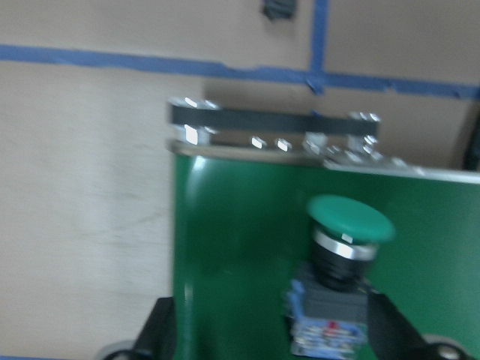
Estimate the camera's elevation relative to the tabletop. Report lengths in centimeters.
Roughly 24.8 centimetres

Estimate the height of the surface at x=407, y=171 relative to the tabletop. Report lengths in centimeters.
Roughly 7.2 centimetres

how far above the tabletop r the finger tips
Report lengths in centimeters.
Roughly 10.6 centimetres

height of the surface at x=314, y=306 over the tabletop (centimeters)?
Roughly 9.1 centimetres

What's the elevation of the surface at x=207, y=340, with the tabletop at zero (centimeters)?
Roughly 7.5 centimetres

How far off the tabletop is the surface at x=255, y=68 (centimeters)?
Roughly 0.0 centimetres

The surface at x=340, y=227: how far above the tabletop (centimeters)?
Roughly 9.0 centimetres

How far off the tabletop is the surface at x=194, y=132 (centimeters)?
Roughly 7.0 centimetres

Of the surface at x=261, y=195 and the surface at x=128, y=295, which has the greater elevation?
The surface at x=261, y=195

